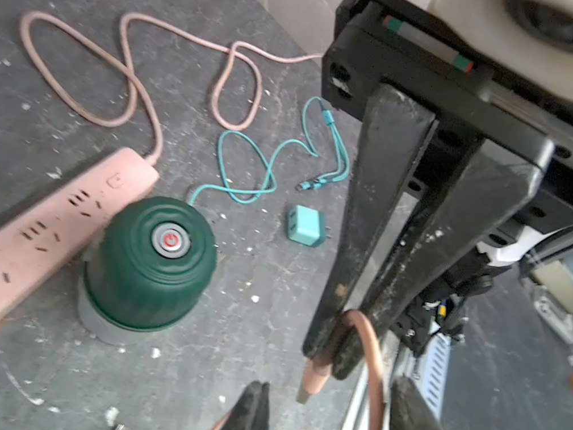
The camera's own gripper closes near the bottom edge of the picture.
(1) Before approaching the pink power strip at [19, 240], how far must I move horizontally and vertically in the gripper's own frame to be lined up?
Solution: left: 23.4cm / down: 7.6cm
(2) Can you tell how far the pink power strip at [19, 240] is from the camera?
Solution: 29.0cm
